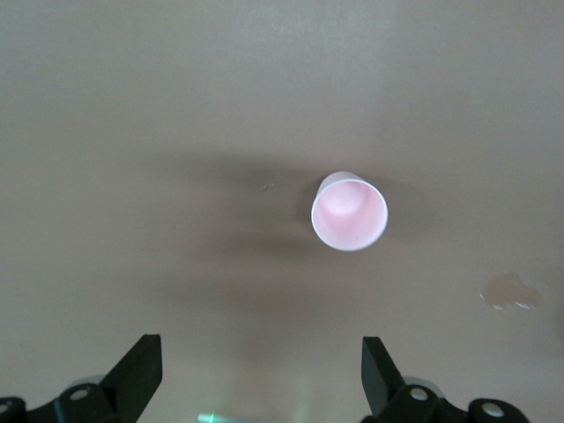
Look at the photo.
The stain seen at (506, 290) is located 17in from the end effector's fingertips.
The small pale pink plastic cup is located 11in from the end effector's fingertips.
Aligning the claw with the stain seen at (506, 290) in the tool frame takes 12in to the right and 3in down.
